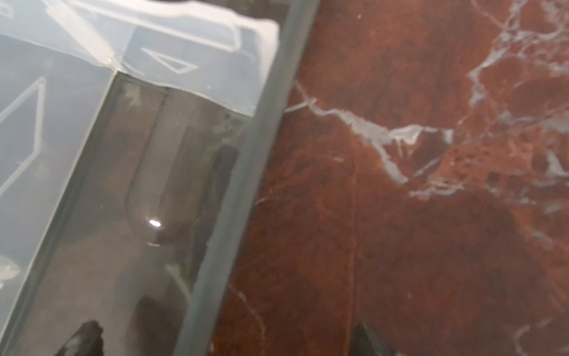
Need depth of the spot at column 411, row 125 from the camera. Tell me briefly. Close to 12.2 centimeters.
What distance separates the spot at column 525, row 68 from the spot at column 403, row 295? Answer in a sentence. They're about 7.9 centimeters apart.
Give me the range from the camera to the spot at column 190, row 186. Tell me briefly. Estimated at 11.4 centimeters.
